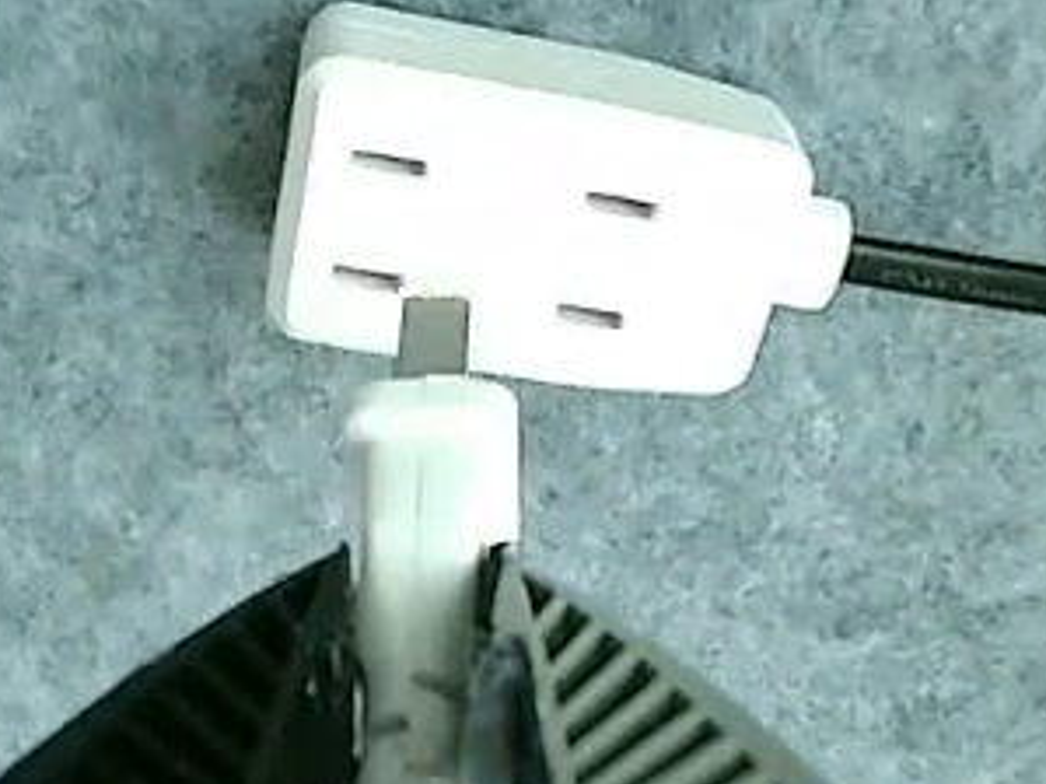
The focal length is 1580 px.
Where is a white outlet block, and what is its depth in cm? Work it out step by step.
Pixel: (526, 243)
Edges: (284, 163), (841, 271)
Apparent size = sqrt((841 - 284)^2 + (271 - 163)^2) = 567 px
Real size: about 5.7 cm
Distance = focal length * real size / apparent size = 1580 * 5.7 / 567 = 15.9 cm
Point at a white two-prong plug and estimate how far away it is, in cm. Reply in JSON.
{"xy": [425, 512], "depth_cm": 12.9}
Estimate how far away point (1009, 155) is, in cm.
16.6
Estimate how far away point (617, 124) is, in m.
0.144
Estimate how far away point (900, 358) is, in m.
0.177
